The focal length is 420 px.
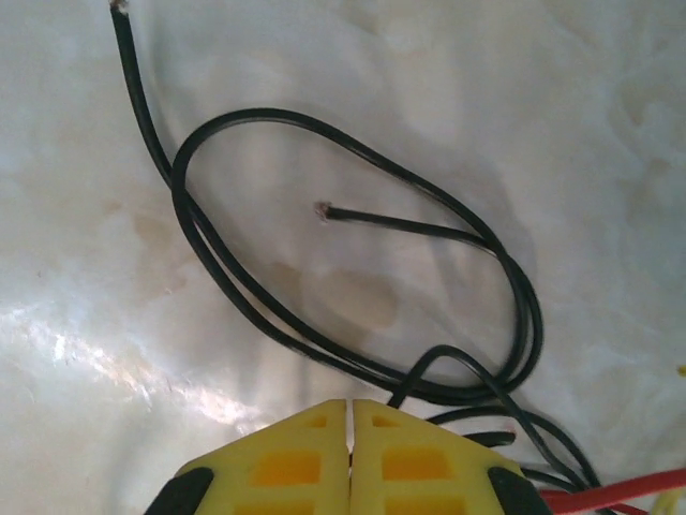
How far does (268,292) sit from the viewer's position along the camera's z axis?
0.116 meters

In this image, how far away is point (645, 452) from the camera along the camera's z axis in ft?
0.518

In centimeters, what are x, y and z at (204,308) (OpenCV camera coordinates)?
(-3.8, 1.3, 11.4)

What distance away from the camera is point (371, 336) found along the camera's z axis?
0.412 ft

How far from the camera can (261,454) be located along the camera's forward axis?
6.9 cm

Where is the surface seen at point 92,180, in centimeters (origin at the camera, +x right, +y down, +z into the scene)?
(-6.1, -2.0, 10.3)

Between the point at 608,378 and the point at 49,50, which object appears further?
the point at 608,378

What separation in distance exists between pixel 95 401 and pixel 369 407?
0.259 ft

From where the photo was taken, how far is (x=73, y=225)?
10.4 cm

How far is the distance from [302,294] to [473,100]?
7.2cm

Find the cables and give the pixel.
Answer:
(268, 111)

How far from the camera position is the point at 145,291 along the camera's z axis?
0.363ft

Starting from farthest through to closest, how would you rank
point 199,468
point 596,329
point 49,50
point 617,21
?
point 596,329 > point 617,21 > point 49,50 > point 199,468

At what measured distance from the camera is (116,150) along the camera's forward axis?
10.2cm

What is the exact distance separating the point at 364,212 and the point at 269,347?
0.047 m

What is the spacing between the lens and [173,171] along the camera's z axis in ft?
0.334

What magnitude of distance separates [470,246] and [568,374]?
0.061 m

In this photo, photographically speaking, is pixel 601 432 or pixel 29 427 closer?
pixel 29 427
